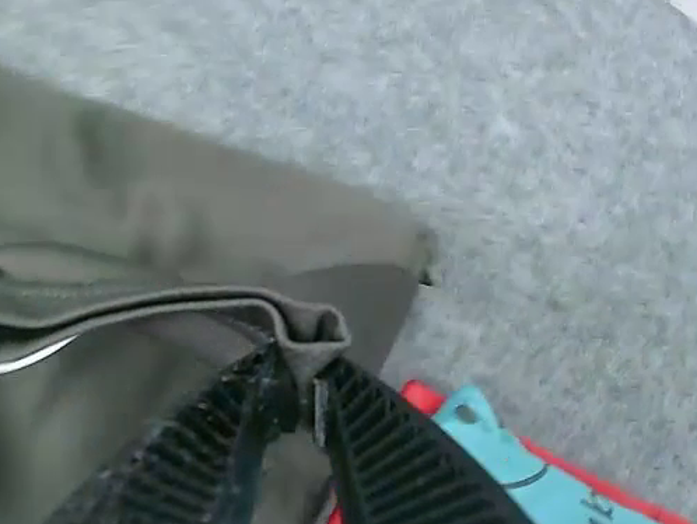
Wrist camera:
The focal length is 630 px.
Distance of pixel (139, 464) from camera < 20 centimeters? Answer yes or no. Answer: Yes
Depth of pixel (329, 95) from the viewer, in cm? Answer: 28.7 centimeters
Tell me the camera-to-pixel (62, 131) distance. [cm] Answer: 24.8 centimeters
